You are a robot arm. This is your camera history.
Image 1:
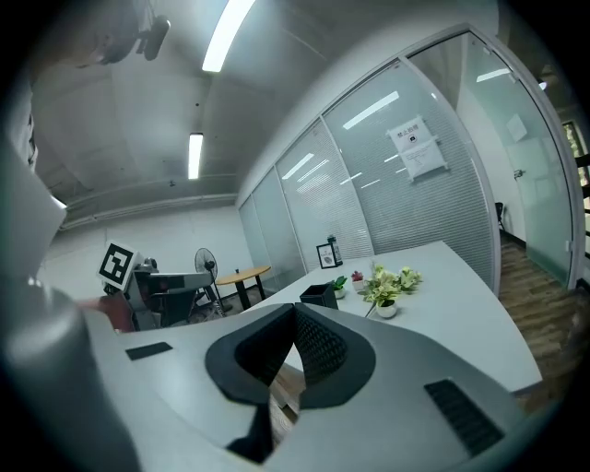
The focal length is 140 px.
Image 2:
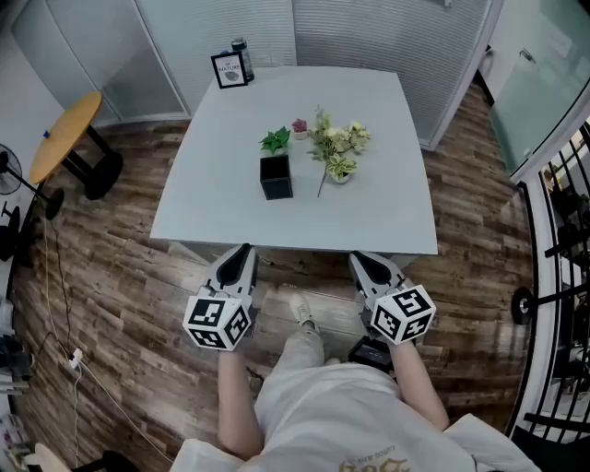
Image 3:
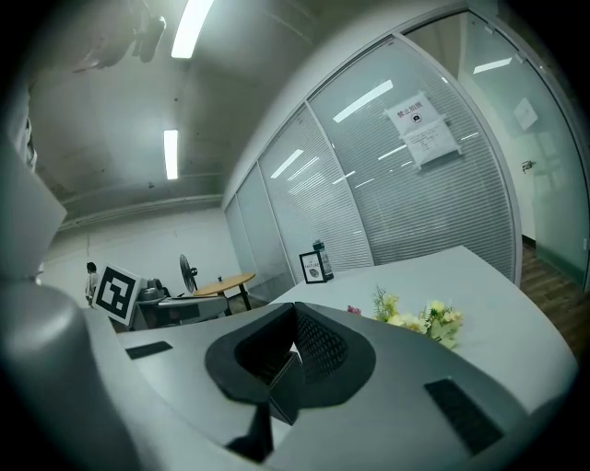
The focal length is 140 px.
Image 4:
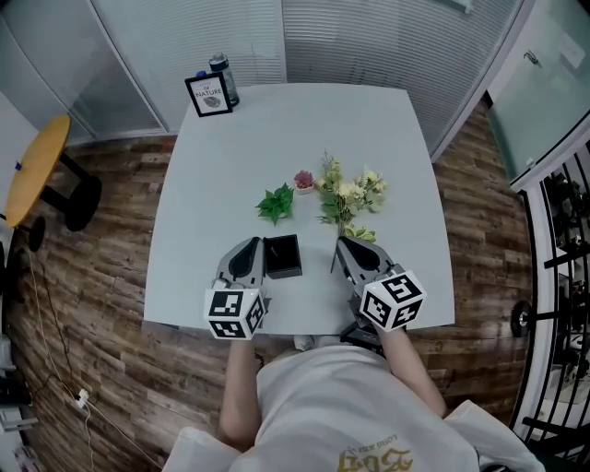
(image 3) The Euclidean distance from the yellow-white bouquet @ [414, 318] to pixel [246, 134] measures 297.2 centimeters.
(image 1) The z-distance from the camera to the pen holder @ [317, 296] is 40.2 centimeters.
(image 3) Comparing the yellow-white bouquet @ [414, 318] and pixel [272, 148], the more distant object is pixel [272, 148].
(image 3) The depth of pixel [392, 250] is 92.6 centimeters.
